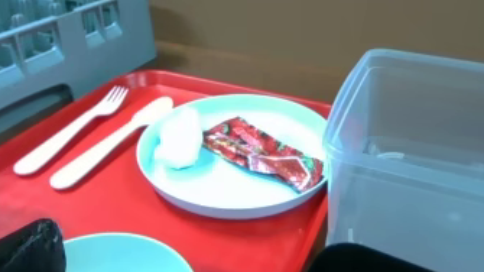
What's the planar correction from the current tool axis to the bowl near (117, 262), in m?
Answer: left: 0.104, down: 0.151
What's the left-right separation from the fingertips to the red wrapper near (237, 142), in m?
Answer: left: 0.051
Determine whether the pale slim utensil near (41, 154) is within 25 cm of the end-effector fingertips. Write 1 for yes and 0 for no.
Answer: 0
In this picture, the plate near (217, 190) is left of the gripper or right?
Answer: left
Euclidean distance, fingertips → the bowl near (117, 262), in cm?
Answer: 22.9
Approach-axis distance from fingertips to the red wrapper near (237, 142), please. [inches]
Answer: 12.1
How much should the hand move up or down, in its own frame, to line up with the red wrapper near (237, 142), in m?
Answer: down: 0.176
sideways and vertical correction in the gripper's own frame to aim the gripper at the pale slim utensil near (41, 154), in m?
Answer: left: 0.228, down: 0.175
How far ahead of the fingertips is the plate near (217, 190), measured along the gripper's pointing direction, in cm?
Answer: 24.5
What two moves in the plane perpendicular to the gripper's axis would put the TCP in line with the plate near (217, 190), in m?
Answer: left: 0.062, down: 0.184
